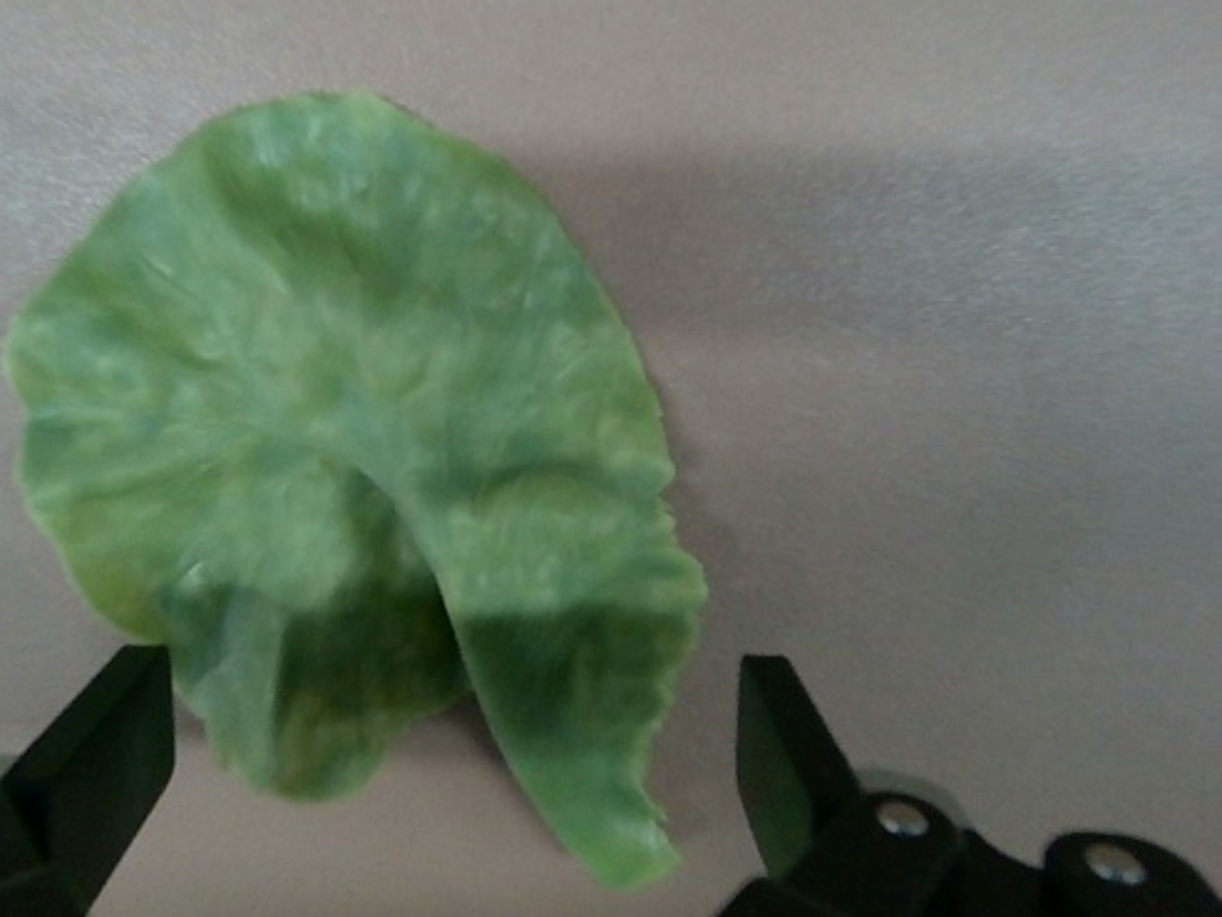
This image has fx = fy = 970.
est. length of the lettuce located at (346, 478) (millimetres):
146
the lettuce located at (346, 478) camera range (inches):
6
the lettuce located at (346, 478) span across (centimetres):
10
